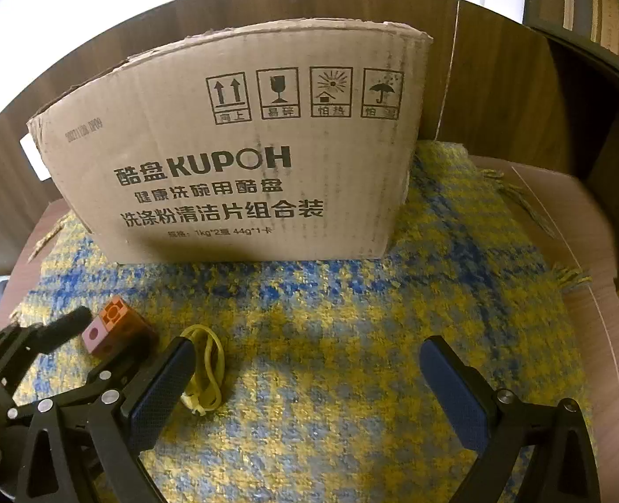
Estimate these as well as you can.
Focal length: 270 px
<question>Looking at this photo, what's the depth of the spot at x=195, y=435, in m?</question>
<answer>0.119 m</answer>
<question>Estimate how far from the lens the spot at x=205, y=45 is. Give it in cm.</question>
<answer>7.8 cm</answer>
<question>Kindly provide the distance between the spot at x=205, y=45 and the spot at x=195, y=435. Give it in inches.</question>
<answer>7.5 in</answer>
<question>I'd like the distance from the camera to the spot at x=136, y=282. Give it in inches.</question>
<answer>7.3 in</answer>
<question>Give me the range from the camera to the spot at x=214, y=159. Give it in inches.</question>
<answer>4.8 in</answer>
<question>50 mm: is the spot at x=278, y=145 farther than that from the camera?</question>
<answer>yes</answer>
